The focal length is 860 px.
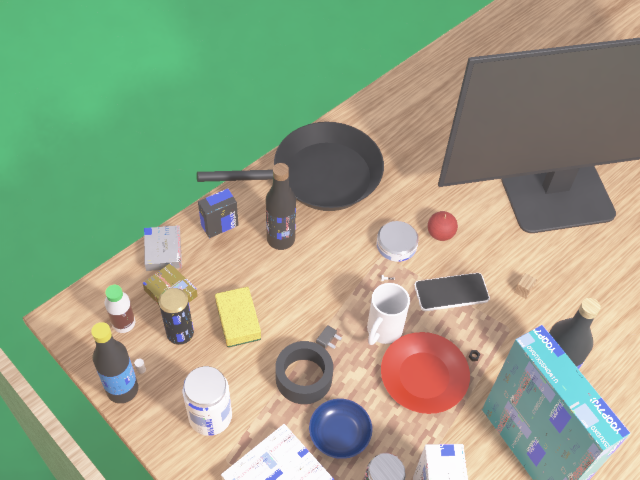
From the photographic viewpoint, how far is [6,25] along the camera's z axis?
3.18 metres

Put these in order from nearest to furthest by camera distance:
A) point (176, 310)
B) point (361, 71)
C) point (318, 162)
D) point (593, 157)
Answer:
point (176, 310) < point (593, 157) < point (318, 162) < point (361, 71)

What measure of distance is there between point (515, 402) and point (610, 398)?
0.893 ft

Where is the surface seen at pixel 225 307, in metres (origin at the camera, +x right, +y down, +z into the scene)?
(-0.183, 0.131, 1.678)

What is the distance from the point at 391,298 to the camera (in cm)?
167.3

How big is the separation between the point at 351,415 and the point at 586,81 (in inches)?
29.57

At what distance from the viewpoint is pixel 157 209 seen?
8.982 feet

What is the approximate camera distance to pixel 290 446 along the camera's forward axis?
1.53m

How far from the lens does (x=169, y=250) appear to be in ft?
5.77

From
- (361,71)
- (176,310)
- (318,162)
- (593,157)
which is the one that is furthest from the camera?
(361,71)

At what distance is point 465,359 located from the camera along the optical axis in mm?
1653

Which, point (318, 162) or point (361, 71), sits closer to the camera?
point (318, 162)

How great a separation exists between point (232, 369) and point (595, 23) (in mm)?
1321

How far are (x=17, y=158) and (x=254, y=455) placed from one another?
1707 mm

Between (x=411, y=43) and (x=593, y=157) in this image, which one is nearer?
(x=593, y=157)

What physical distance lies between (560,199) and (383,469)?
2.587ft

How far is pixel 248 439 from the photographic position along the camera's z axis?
5.144ft

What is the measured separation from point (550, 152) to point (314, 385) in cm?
67.3

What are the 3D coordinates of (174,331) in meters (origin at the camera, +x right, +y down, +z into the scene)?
(-0.273, 0.171, 1.619)

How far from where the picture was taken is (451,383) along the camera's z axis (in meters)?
1.64

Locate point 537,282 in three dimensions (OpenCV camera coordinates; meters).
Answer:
(0.447, 0.087, 1.778)

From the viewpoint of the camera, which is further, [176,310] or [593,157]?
[593,157]

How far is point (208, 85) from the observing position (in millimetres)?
3045
